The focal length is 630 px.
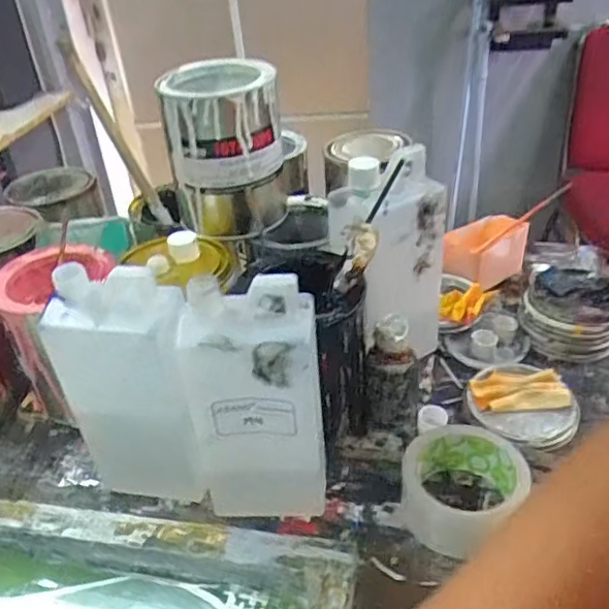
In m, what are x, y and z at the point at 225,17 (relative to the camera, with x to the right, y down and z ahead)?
(-0.253, -0.919, 2.018)

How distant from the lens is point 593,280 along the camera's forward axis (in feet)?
2.30

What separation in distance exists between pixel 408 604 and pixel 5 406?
437 mm

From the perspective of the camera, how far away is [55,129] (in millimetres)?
2014

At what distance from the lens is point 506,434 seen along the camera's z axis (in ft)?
1.88

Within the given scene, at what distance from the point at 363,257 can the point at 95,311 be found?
205mm

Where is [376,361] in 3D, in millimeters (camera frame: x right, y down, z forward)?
(62, 50, 546)

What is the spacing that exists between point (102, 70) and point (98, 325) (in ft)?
6.00

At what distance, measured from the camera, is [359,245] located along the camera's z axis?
493mm

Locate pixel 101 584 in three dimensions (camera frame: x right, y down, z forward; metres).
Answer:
(-0.156, 0.216, 0.486)

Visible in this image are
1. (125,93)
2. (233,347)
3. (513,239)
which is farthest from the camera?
(125,93)

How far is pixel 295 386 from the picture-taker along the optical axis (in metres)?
0.44

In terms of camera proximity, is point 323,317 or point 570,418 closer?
point 323,317

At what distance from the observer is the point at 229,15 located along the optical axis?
2.00 m

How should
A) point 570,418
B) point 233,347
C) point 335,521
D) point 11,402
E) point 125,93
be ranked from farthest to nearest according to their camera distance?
point 125,93 → point 11,402 → point 570,418 → point 335,521 → point 233,347

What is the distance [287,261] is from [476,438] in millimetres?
224

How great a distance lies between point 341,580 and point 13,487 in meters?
0.32

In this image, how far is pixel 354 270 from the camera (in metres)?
0.50

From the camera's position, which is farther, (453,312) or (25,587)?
(453,312)

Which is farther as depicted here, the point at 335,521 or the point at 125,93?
the point at 125,93

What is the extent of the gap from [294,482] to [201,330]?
157 mm

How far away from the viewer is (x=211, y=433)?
477 millimetres

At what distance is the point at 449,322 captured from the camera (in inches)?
27.24
